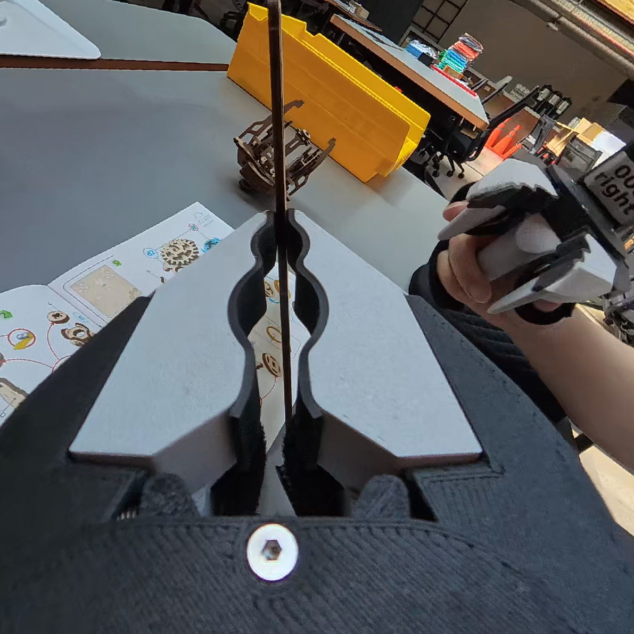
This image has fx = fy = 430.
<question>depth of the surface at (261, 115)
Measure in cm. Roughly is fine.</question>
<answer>Approximately 55 cm</answer>
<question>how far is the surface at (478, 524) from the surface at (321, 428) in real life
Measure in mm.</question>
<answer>Approximately 25 mm</answer>
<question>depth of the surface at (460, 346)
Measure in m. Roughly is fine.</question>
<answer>Approximately 0.09 m</answer>
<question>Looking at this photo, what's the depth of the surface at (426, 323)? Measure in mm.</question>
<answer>Approximately 91 mm</answer>
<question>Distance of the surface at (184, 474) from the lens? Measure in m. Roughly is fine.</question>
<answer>Approximately 0.07 m</answer>
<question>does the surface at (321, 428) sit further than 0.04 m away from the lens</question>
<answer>Yes</answer>
